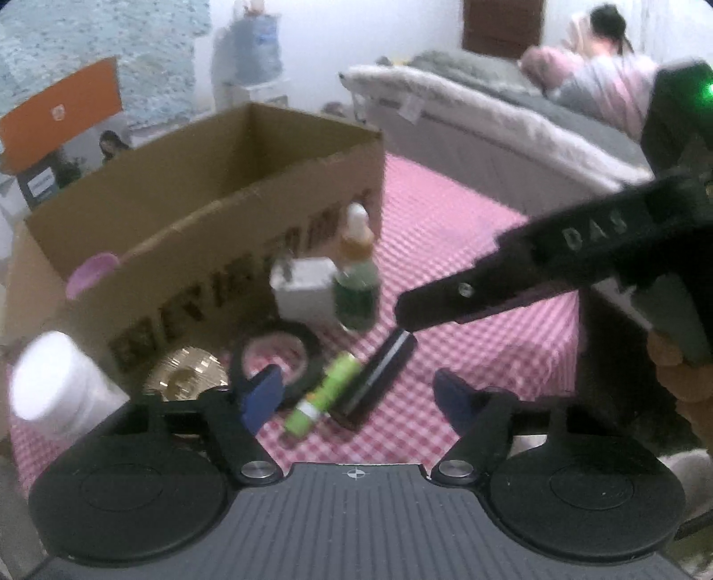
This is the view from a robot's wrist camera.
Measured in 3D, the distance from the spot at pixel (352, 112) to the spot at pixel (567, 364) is 2173 millimeters.
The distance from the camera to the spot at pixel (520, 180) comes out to 567 millimeters.
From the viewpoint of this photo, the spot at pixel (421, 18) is 1898 millimeters away.
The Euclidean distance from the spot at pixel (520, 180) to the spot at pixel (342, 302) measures 521 millimeters.
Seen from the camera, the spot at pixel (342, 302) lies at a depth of 224 millimeters.
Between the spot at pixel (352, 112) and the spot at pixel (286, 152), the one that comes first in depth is the spot at pixel (286, 152).
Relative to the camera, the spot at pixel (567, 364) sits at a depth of 216 millimeters.
